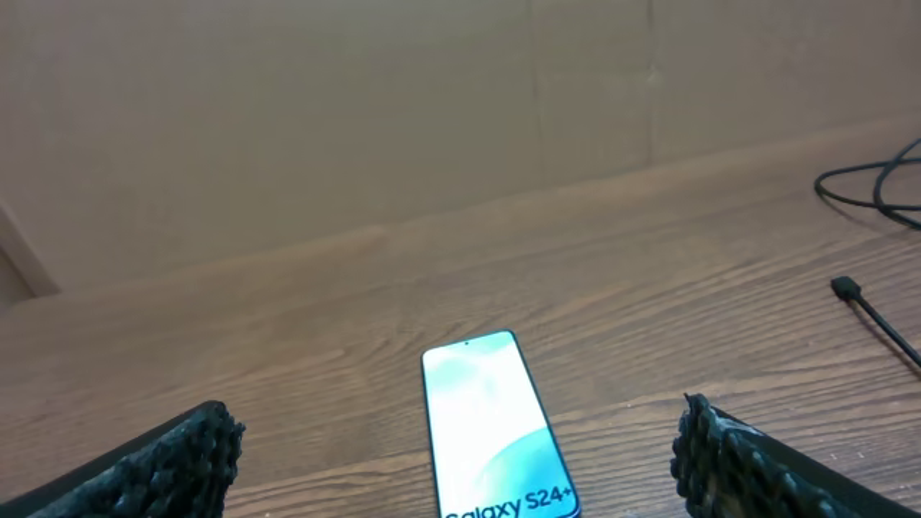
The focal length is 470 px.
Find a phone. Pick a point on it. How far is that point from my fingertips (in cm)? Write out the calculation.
Where the fingertips would meet: at (457, 425), depth ~ 9.5 cm
Phone: at (504, 479), depth ~ 26.0 cm
Ahead = object depth - fingertip depth = 26.0 - 9.5 = 16.5 cm
Right of the fingertips ~ 2.5 cm
Down from the fingertips ~ 8.9 cm
Straight-line distance = sqrt(ahead**2 + right**2 + down**2) = sqrt(16.5**2 + 2.5**2 + 8.9**2) = 18.9 cm
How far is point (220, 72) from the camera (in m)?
0.52
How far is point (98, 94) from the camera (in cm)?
51.7
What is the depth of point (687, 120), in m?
0.61
